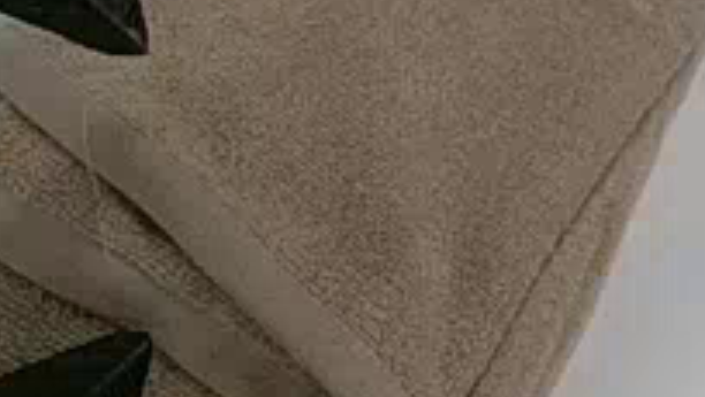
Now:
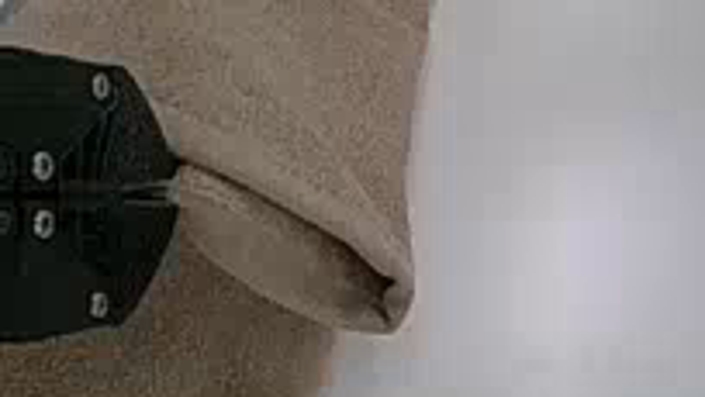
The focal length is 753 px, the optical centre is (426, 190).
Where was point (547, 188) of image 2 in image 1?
out of view
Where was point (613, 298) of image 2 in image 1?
out of view
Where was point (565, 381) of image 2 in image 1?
out of view
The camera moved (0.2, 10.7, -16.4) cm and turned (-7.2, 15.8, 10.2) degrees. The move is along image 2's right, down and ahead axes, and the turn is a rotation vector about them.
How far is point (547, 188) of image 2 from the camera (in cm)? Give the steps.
Same point in image 1: out of view, so can't triangulate
Depth ~ 43.2 cm
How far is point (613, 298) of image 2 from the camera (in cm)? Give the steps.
Same point in image 1: out of view, so can't triangulate
Depth ~ 42.4 cm
